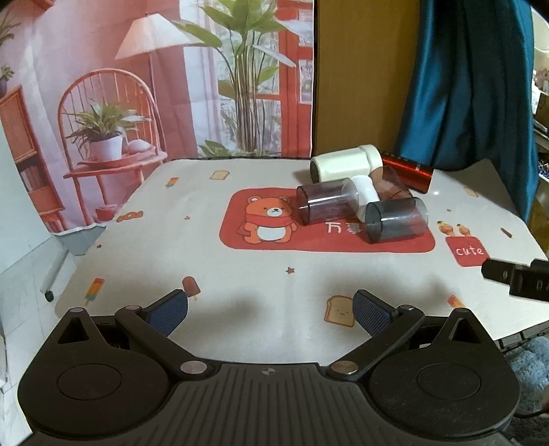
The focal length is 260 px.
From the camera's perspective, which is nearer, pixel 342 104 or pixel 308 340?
pixel 308 340

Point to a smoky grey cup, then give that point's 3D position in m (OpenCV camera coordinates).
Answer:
(395, 220), at (0.189, -0.016, 0.353)

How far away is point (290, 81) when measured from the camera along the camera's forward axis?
0.674 m

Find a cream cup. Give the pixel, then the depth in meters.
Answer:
[347, 166], 0.460 meters

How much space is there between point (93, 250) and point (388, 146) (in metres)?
0.738

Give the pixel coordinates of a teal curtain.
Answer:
(470, 86)

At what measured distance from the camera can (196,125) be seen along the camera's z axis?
73.6 cm

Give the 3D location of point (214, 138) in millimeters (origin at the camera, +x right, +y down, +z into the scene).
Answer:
(-175, -295, 772)

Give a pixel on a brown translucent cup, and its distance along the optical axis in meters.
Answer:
(391,185), 0.426 meters

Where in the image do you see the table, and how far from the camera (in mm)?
(240, 292), 324 mm

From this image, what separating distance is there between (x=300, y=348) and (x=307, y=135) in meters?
0.693

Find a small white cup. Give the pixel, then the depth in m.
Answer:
(364,194), 0.407 m

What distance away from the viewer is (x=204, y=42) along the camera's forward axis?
1.841 ft

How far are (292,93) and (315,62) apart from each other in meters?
0.124

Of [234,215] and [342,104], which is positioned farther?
[342,104]

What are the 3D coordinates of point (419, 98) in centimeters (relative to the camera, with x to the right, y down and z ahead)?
(35.5, -31.2, 47.2)

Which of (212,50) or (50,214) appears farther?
(50,214)

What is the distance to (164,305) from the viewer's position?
0.353 feet

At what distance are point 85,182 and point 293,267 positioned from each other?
87.8 cm

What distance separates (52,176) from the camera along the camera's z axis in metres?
0.722

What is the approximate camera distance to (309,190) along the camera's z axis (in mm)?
394

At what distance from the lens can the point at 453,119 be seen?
464mm

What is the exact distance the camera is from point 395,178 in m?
0.436
